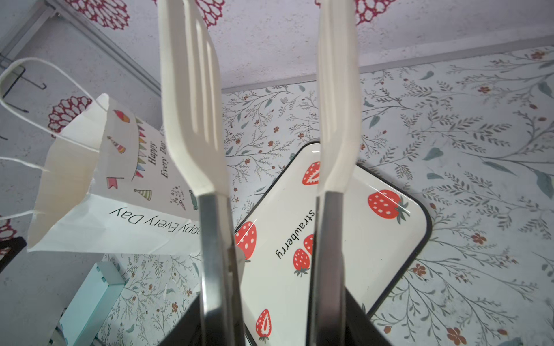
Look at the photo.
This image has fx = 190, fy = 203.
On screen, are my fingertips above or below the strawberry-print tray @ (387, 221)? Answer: In the photo, the fingertips are below the strawberry-print tray @ (387, 221).
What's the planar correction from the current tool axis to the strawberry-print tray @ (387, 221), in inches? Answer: Shift 7.6 in right and 5.3 in down.
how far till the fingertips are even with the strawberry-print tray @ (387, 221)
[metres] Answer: Still 0.191 m.
